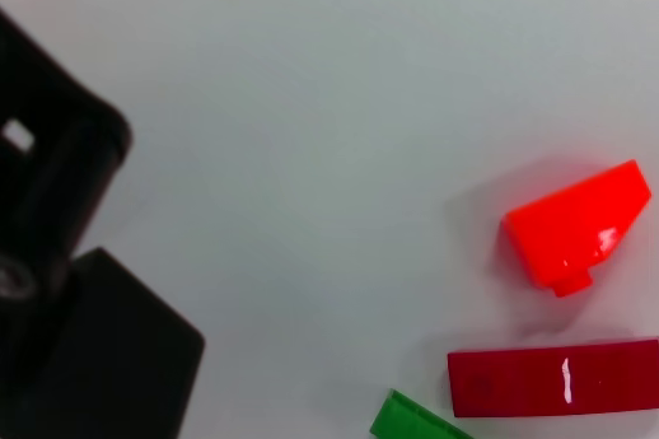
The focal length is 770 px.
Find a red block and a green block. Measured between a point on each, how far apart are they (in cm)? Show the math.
Red block: at (598, 378), depth ≈ 17.5 cm
Green block: at (410, 433), depth ≈ 17.9 cm
Offset across the image ≈ 4.4 cm
Depth offset = 17.9 − 17.5 = 0.4 cm
Distance = √(offset across the image² + depth offset²) = √(4.4² + 0.4²) = 4.4 cm
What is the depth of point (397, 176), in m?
0.20
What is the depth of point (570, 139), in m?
0.20
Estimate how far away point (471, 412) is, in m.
0.18
